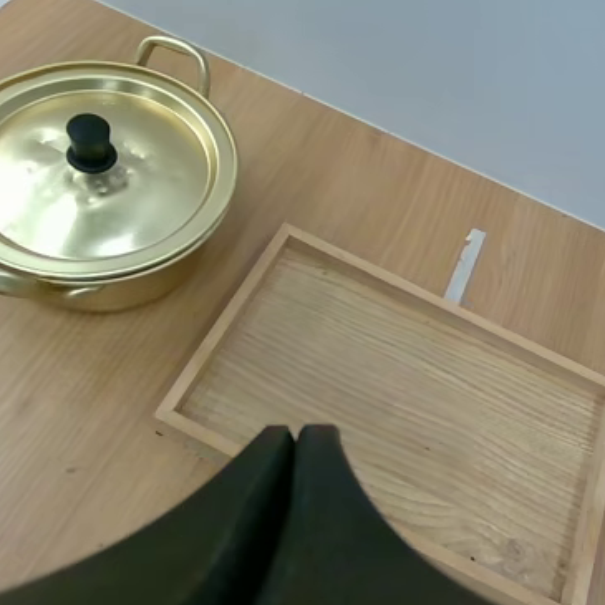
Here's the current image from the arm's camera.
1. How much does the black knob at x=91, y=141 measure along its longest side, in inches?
It measures roughly 1.3 inches.
